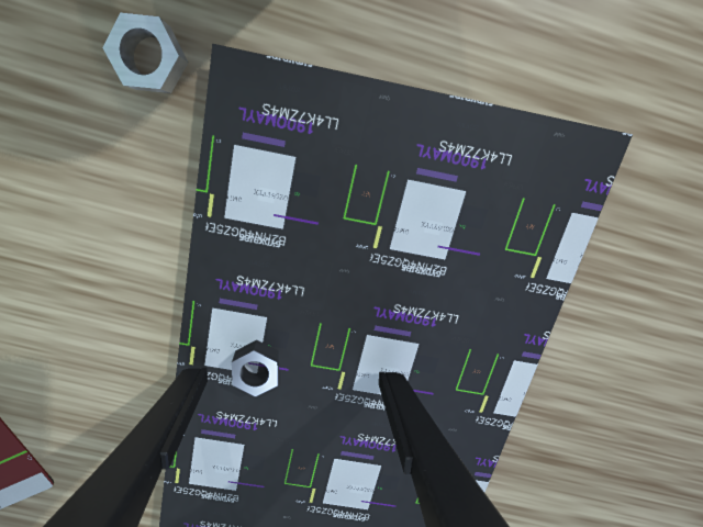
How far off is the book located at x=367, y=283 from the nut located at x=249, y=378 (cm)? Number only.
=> 5.5
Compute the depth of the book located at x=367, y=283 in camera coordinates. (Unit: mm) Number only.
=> 138
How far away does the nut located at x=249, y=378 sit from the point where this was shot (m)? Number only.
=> 0.139
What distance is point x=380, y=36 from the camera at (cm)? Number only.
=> 12.4
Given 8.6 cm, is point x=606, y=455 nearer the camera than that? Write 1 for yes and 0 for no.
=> 0
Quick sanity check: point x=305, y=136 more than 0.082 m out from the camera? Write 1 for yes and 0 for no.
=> 1
